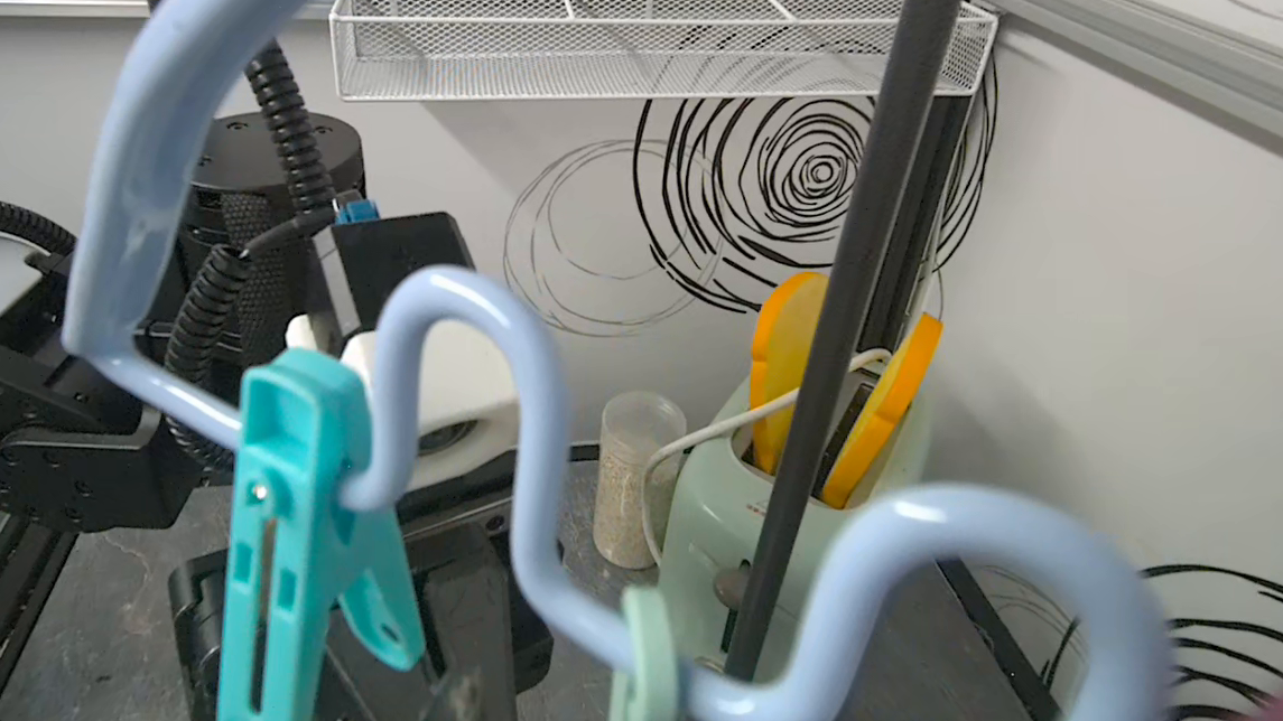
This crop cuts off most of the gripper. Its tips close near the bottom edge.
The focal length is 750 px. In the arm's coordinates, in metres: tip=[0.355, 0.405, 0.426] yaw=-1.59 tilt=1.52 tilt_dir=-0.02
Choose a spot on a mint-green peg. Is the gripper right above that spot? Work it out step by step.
Mint-green peg: pixel (639, 677)
Where the gripper would land: (572, 694)
Error right in the image ≈ 0.007 m
Error up in the image ≈ -0.007 m (as if seen from straight overhead; perspective puts the point's pixel above the landing spot)
Image right, in the arm's axes = (cos(yaw), sin(yaw)) = (cos(-1.59), sin(-1.59)) = (-0.019, -1.000)
Image up, in the arm's axes = (-sin(yaw), cos(yaw)) = (1.000, -0.019)
Move = error right · image right + error up · image up = 0.007 · (-0.019, -1.000) + (-0.007) · (1.000, -0.019) = (-0.007, -0.007) m
Target = tip + move = (0.355, 0.405) + (-0.007, -0.007) = (0.348, 0.398) m
Distance to move = √((-0.007)² + (-0.007)²) = 0.010 m
Lined up (within 0.02 m)? 0.010 < 0.02, so yes
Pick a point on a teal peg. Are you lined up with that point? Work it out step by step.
Teal peg: pixel (282, 562)
Where the gripper would land: (572, 694)
Error right in the image ≈ -0.035 m
Error up in the image ≈ 0.003 m
Image right, in the arm's axes = (cos(yaw), sin(yaw)) = (cos(-1.59), sin(-1.59)) = (-0.019, -1.000)
Image up, in the arm's axes = (-sin(yaw), cos(yaw)) = (1.000, -0.019)
Move = error right · image right + error up · image up = -0.035 · (-0.019, -1.000) + 0.003 · (1.000, -0.019) = (0.004, 0.035) m
Target = tip + move = (0.355, 0.405) + (0.004, 0.035) = (0.359, 0.440) m
Distance to move = √(0.004² + 0.035²) = 0.035 m
Lined up (within 0.02 m)? 0.035 ≥ 0.02, so no
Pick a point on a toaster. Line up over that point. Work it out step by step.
Toaster: pixel (721, 513)
Where the gripper would land: (572, 694)
Error right in the image ≈ 0.101 m
Error up in the image ≈ 0.268 m
Image right, in the arm's axes = (cos(yaw), sin(yaw)) = (cos(-1.59), sin(-1.59)) = (-0.019, -1.000)
Image up, in the arm's axes = (-sin(yaw), cos(yaw)) = (1.000, -0.019)
Move = error right · image right + error up · image up = 0.101 · (-0.019, -1.000) + 0.268 · (1.000, -0.019) = (0.266, -0.106) m
Target = tip + move = (0.355, 0.405) + (0.266, -0.106) = (0.621, 0.299) m
Distance to move = √(0.266² + (-0.106)²) = 0.286 m
Lined up to begin with (within 0.02 m)? 0.286 ≥ 0.02, so no
